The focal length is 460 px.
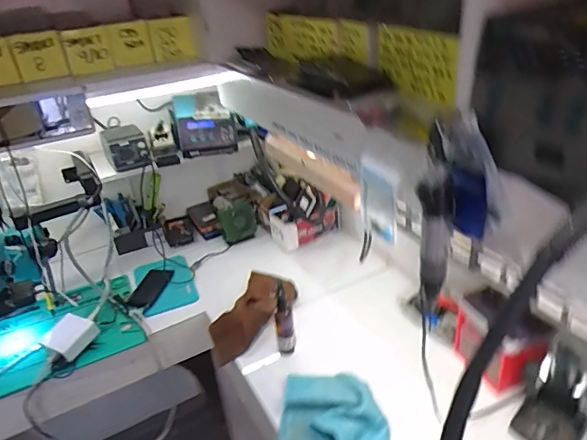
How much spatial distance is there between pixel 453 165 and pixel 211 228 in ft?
3.218

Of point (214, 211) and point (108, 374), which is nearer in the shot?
point (108, 374)

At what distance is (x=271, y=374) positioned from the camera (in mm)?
1515

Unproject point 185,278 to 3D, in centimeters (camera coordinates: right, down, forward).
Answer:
(-27.4, 14.8, 119.2)

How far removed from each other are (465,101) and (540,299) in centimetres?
39.4

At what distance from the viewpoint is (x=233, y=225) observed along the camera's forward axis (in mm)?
1308

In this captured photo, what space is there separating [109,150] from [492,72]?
910 millimetres

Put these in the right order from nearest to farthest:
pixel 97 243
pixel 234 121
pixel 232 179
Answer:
pixel 234 121
pixel 97 243
pixel 232 179

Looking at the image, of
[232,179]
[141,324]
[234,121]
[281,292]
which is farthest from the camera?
[232,179]

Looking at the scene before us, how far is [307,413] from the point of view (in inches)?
32.20

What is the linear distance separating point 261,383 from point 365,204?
104.5cm

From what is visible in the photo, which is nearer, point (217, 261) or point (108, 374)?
point (108, 374)

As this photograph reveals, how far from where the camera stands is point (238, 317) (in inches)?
40.80

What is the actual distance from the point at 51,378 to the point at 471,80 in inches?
36.46

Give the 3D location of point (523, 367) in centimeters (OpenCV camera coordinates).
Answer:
(40.1, 25.8, 78.9)

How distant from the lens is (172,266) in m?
1.222

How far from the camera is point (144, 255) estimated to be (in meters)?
1.334

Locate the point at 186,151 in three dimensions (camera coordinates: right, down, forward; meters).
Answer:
(-0.273, -0.174, 1.194)

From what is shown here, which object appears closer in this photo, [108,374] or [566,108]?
[566,108]

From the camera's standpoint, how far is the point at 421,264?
51.9 cm

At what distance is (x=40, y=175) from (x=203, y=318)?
54.4cm

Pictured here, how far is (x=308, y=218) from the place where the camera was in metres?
1.266

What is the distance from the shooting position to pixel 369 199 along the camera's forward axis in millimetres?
647
